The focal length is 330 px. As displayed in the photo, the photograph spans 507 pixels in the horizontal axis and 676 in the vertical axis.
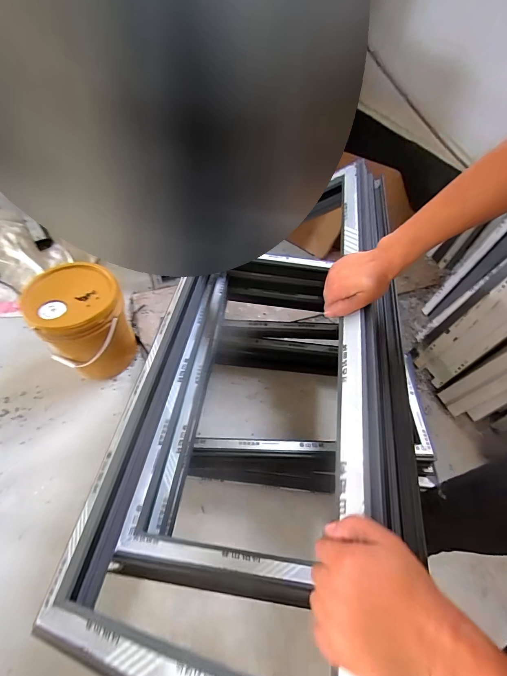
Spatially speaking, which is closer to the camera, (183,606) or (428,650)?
(428,650)

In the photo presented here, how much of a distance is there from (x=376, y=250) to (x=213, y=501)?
36.34 inches

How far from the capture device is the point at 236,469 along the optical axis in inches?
38.15

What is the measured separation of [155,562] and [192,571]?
68 millimetres

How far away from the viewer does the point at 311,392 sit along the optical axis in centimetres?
128.8

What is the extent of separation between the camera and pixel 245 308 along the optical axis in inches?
58.86

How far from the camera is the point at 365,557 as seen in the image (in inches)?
10.74

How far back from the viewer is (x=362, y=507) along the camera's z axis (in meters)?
0.319

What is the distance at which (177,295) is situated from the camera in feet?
2.701

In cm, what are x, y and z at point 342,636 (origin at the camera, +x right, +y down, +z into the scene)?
(6.9, 23.2, 25.4)

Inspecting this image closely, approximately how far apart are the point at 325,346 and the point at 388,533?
3.212ft

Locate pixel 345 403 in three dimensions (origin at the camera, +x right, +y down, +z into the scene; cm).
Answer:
(11.1, 7.9, 39.4)

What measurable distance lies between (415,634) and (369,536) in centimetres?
6.7

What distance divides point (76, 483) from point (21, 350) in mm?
611

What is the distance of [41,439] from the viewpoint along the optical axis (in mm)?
1154

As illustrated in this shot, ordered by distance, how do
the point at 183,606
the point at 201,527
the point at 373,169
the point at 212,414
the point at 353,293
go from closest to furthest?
the point at 353,293
the point at 183,606
the point at 201,527
the point at 212,414
the point at 373,169

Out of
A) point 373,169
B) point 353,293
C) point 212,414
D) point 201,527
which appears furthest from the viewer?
point 373,169

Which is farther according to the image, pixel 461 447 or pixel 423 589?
pixel 461 447

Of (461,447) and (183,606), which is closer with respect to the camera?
(183,606)

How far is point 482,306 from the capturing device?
113.5cm

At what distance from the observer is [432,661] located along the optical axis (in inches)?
9.14

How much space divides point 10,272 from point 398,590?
192.9cm

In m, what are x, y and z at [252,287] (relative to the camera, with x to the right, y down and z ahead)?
(-0.005, -0.182, 1.181)
